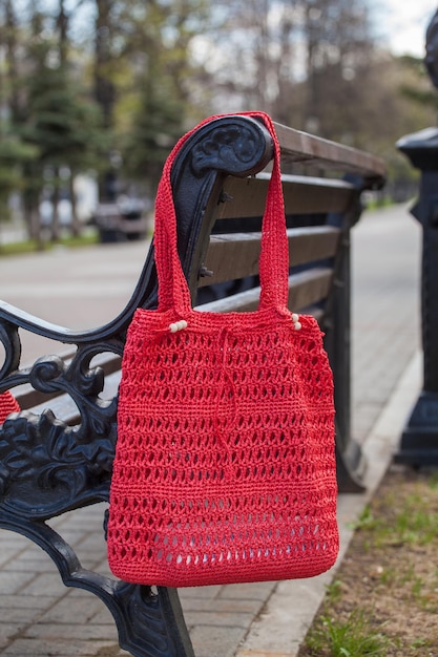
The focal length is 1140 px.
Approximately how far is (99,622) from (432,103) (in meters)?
11.7

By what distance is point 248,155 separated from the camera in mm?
2117

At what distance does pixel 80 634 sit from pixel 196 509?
125 cm

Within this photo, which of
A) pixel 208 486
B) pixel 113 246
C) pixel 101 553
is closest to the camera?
pixel 208 486

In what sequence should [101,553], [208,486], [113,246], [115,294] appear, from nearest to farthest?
[208,486] → [101,553] → [115,294] → [113,246]

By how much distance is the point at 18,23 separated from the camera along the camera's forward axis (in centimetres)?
3281

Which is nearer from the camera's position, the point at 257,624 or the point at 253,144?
the point at 253,144

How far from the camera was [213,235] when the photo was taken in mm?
2510

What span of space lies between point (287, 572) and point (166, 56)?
35516mm

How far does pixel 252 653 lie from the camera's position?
2912 millimetres

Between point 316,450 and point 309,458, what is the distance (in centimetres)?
6

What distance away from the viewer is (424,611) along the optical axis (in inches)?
128

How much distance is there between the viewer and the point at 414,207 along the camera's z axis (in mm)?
5258

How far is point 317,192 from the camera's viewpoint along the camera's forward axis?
3.74 meters

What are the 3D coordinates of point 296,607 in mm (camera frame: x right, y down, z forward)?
(224, 802, 3266)

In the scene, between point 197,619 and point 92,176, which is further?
point 92,176

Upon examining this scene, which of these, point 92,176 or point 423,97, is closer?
point 423,97

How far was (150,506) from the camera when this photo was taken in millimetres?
2062

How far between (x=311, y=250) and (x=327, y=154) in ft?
2.19

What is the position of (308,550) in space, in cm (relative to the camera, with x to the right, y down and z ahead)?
(17, 41, 212)

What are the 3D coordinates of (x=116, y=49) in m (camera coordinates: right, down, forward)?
(-3.18, -8.63, 35.12)

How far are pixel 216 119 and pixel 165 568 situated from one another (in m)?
0.84

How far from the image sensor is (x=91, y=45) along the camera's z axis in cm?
3500
